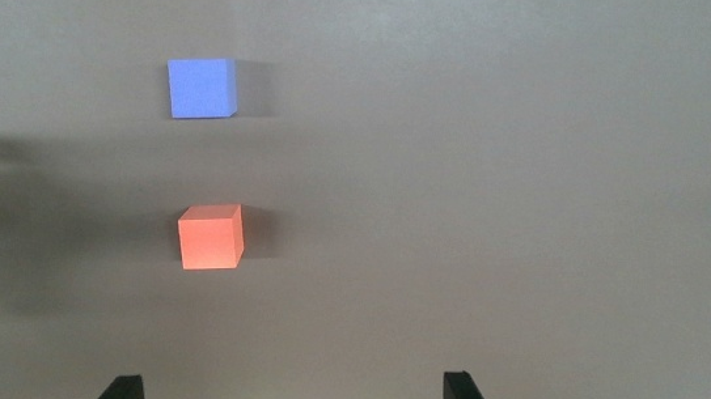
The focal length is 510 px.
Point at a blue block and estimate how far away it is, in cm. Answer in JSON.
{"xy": [203, 84], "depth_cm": 52.4}
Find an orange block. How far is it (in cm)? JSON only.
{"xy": [210, 228], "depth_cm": 56.9}
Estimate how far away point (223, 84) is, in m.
0.524
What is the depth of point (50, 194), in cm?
62.0
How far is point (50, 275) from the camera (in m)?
0.649
